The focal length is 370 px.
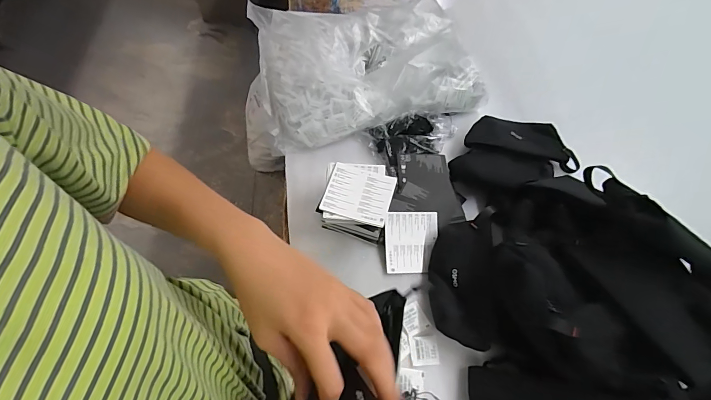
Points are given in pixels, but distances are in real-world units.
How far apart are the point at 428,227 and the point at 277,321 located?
0.40 m

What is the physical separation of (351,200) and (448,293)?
0.20m

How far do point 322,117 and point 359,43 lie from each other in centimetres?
21.2

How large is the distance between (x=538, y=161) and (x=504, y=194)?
0.11m

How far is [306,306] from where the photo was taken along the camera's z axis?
26.1 cm

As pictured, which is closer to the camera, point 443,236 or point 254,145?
point 443,236

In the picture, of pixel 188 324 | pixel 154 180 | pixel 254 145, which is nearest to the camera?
pixel 188 324

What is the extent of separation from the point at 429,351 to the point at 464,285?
0.354 ft

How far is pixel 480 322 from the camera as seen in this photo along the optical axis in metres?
0.50

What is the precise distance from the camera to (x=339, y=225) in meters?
0.62

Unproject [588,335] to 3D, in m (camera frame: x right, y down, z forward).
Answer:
(0.264, 0.154, 0.415)

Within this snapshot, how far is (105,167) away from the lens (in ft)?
1.00

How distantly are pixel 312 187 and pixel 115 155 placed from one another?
1.213 feet

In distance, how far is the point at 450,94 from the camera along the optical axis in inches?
28.91

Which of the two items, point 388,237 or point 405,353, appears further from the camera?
point 388,237

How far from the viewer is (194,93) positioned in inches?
73.45

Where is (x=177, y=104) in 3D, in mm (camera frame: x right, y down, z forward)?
(-911, -487, 1870)

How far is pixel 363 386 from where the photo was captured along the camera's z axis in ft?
0.88

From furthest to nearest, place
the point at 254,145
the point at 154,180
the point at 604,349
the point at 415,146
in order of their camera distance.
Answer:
the point at 254,145 → the point at 415,146 → the point at 604,349 → the point at 154,180

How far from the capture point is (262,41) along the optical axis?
0.77 metres

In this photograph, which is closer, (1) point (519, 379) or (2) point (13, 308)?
(2) point (13, 308)

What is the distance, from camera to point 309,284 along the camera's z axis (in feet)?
0.90

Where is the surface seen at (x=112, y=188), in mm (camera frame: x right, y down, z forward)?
(-203, -9, 306)
